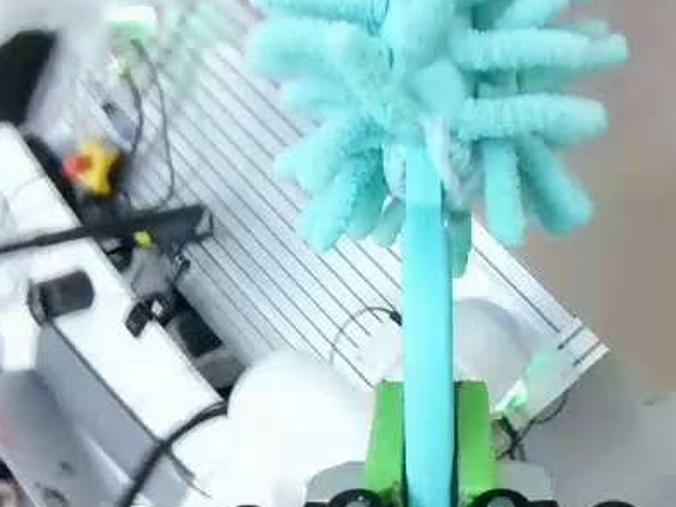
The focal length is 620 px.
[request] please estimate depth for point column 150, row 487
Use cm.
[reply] Maybe 105.3 centimetres.
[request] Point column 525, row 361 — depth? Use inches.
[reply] Its depth is about 29.5 inches.
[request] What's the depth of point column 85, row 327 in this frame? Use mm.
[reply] Somewhere near 1076 millimetres.
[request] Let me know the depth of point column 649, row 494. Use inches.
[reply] Approximately 54.5 inches.
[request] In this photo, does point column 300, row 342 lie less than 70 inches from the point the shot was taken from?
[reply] yes
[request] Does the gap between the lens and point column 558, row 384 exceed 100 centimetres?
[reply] no
